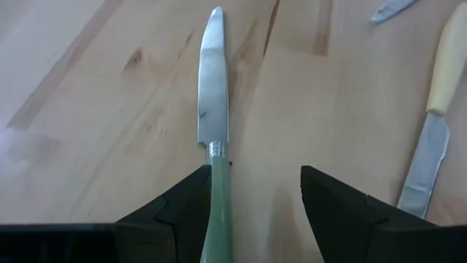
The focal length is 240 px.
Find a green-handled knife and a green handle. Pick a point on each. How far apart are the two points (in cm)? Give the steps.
Green-handled knife: pixel (213, 88), depth: about 15.0 cm
Green handle: pixel (221, 236), depth: about 11.3 cm
Offset across the image: about 7.9 cm
Depth offset = 15.0 - 11.3 = 3.7 cm
Total distance = sqrt(offset across the image^2 + depth offset^2) = sqrt(7.9^2 + 3.7^2) = 8.7 cm
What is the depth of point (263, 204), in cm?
12.5
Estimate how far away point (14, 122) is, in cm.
13.6
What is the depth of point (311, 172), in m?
0.10
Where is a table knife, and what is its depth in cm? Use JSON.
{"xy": [451, 55], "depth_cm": 16.7}
